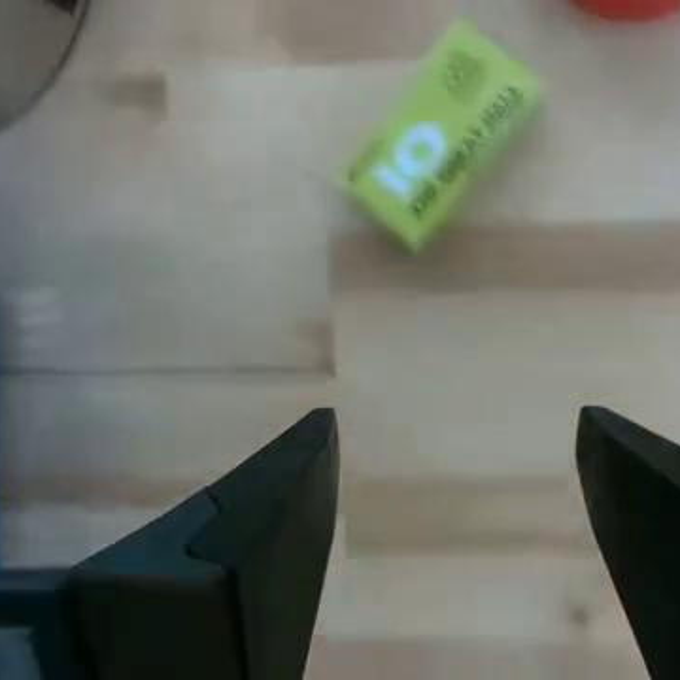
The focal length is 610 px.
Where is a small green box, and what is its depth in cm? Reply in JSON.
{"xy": [441, 136], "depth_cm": 16.0}
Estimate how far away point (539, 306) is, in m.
0.189
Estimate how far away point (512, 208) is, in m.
0.181
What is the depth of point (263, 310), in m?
0.187
